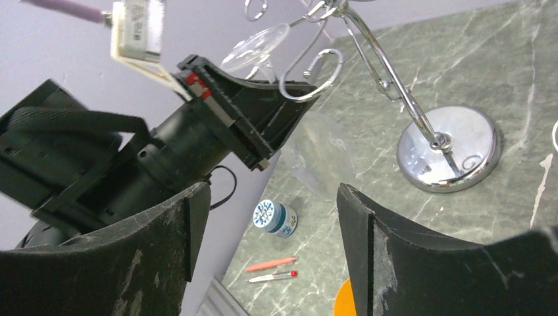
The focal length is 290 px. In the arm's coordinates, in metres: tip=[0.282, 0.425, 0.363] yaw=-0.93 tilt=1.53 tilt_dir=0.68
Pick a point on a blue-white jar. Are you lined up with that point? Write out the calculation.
Blue-white jar: pixel (275, 217)
Going straight down, the gripper lands at: (464, 294)
Offset right in the image ≈ -0.267 m
Offset up in the image ≈ 0.163 m
Image right, in the arm's axes = (cos(yaw), sin(yaw)) = (cos(-0.93), sin(-0.93)) = (0.598, -0.802)
Image up, in the arm's axes = (-sin(yaw), cos(yaw)) = (0.802, 0.598)
Move = offset right · image right + offset up · image up = -0.267 · (0.598, -0.802) + 0.163 · (0.802, 0.598) = (-0.029, 0.312) m
Target = tip + move = (0.282, 0.425) + (-0.029, 0.312) = (0.253, 0.737) m
Distance to move = √((-0.029)² + 0.312²) = 0.313 m
Lined up (within 0.02 m)? 0.313 ≥ 0.02, so no
